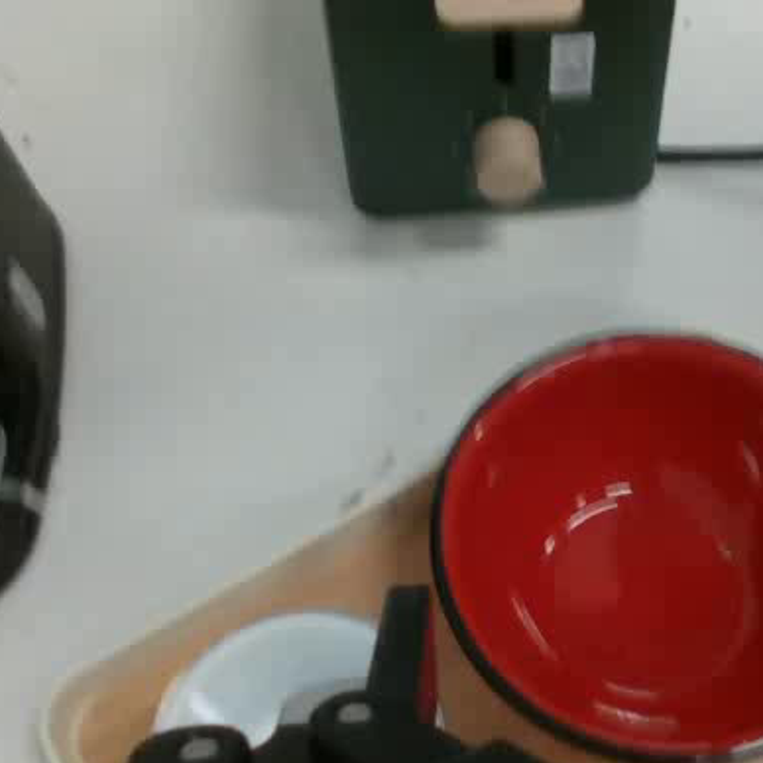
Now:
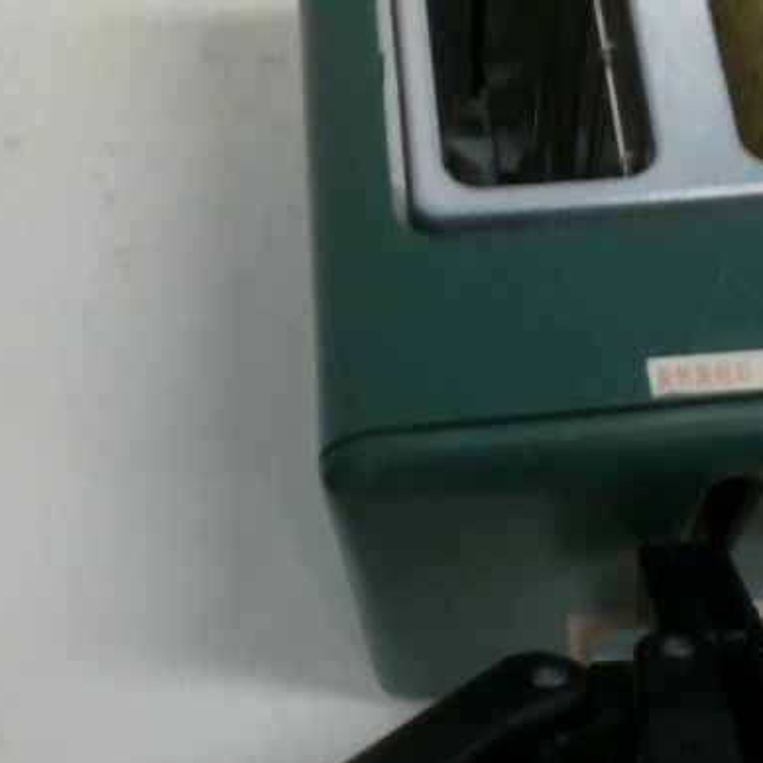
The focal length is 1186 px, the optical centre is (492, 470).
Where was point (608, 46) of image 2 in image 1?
out of view
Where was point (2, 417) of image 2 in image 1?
[133, 88]
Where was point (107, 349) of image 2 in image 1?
[194, 53]
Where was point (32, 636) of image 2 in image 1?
[154, 195]
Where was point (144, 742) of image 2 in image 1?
[221, 245]
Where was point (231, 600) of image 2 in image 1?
[270, 179]
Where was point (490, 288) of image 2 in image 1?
out of view
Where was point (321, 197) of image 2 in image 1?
out of view
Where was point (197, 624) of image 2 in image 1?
[251, 190]
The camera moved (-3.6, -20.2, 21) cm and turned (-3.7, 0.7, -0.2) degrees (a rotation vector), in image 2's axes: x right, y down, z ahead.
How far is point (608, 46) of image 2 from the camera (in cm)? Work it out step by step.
Match in image 1: out of view, so can't triangulate
Depth ≈ 21.4 cm
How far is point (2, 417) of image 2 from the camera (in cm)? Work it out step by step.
Match in image 1: (133, 88)
Lens distortion: small
Without the rotation = (133, 88) rotated by (3.7, -0.7, 0.2) degrees = (110, -1)
Shift in y = -1 − 417 = -418 px
Pixels from centre = -1 − 470 = -471 px
Depth = (focal length × move down − pixels from centre × move ahead) ÷ shift = (1186 × (-20.2) − (-471) × 21) ÷ (-418) = (-23957.2 − (-9891)) ÷ (-418) = -14066.2 ÷ (-418) = 33.7 cm
